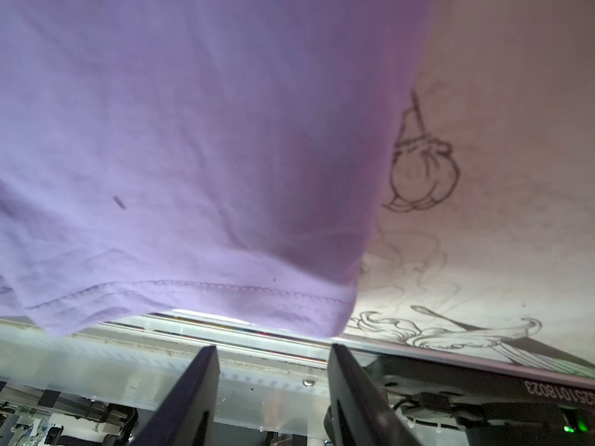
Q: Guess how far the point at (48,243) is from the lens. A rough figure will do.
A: 69 mm
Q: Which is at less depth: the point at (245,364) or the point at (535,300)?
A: the point at (535,300)
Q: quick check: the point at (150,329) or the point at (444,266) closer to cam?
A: the point at (444,266)
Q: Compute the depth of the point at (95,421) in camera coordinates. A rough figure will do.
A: 576 mm
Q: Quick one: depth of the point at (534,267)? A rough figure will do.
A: 87 mm
